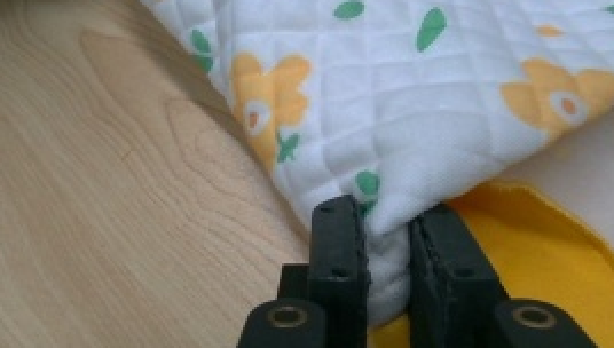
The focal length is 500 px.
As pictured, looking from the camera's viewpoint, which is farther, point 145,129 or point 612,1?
point 145,129

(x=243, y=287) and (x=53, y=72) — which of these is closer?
(x=243, y=287)

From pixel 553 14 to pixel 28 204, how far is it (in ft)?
0.52

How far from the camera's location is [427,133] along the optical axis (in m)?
0.09

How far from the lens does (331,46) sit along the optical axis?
0.12m

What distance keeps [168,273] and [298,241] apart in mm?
36

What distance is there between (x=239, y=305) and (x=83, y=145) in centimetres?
8.0

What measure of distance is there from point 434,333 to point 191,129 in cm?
11.1

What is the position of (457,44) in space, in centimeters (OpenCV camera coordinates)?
(3.2, -2.7, 10.5)

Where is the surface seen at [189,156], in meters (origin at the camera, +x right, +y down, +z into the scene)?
(-0.036, -0.005, 0.156)

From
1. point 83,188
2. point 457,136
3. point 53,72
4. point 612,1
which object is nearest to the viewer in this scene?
point 457,136

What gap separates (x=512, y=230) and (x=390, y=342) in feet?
0.13

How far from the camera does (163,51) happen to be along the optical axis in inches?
7.26

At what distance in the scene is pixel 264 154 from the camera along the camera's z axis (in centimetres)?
11.5

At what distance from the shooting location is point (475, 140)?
0.09 metres

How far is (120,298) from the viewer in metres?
0.13

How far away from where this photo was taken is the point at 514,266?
0.10 meters

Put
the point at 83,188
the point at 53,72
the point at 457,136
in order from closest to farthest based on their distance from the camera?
1. the point at 457,136
2. the point at 83,188
3. the point at 53,72

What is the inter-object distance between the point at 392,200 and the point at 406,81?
0.03 m

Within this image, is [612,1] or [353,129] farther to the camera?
[612,1]

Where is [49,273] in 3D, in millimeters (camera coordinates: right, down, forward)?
(-72, 28, 142)

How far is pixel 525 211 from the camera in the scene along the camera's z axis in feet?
0.34

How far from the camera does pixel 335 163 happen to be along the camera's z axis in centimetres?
9.9
